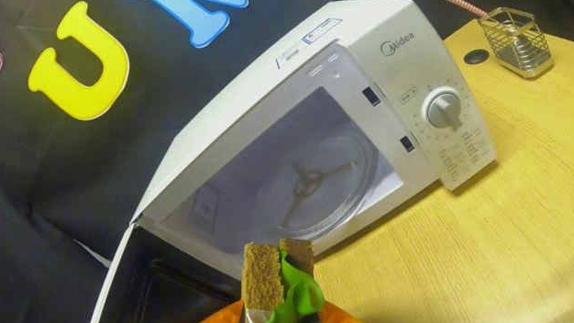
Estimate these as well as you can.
Depth reading at the white microwave seen at column 390, row 49, in cm? Number only.
Answer: 21.6
Is the round dial in excess of 10 cm from the lens? Return a boolean.
Answer: true
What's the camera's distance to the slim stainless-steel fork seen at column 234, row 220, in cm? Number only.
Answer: not in frame
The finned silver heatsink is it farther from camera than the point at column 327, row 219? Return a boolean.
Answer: no finned silver heatsink in view
What's the camera's distance to the point at column 129, row 266, in cm? Number only.
Answer: 25.7
